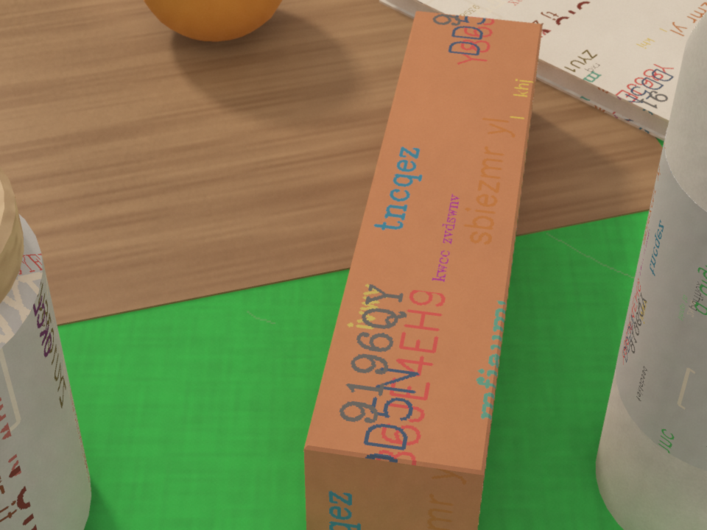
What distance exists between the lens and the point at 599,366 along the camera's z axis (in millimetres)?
399

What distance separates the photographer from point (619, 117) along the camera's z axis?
1.590 ft

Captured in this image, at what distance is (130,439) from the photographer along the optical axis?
1.240ft

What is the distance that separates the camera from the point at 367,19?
1.742 ft

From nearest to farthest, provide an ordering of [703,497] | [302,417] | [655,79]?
[703,497] < [302,417] < [655,79]

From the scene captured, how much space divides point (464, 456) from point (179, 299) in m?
0.128

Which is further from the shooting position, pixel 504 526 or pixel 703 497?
pixel 504 526

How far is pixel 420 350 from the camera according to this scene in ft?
1.150

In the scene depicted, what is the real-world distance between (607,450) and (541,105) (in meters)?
0.174

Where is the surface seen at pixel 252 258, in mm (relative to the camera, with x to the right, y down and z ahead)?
(-33, -2, 431)

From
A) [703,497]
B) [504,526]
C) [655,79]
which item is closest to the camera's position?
[703,497]

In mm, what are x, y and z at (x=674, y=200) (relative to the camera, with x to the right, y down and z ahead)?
(69, -14, 287)

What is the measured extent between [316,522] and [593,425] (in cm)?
8.9

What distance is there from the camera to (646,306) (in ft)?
1.022

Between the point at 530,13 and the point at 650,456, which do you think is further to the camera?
the point at 530,13

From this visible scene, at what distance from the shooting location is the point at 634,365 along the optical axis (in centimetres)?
32.5

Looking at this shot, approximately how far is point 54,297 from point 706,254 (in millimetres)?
217

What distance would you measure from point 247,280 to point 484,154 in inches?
3.35

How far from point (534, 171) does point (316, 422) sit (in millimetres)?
166

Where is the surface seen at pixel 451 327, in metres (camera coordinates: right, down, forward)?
(0.026, 0.017, 0.357)

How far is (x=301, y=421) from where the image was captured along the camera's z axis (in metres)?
0.383

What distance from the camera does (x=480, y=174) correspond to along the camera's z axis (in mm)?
402

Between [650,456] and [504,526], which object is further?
[504,526]
